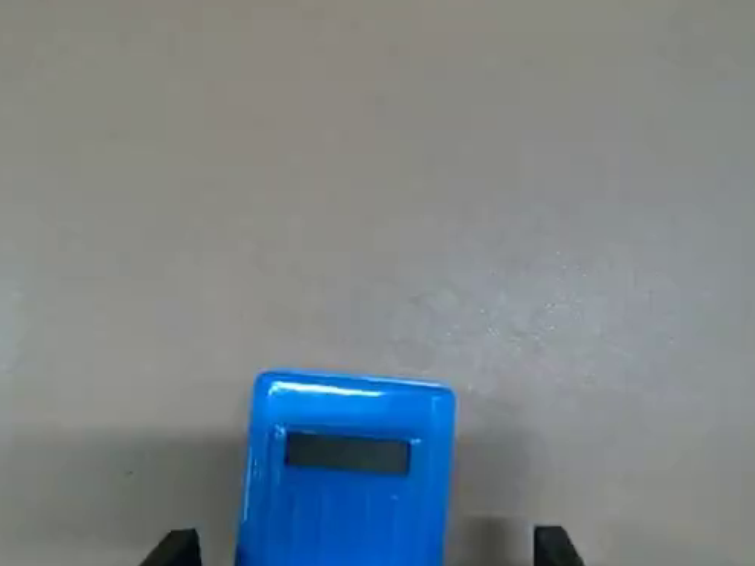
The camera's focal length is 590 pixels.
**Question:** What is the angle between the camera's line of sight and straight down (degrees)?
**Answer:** 13

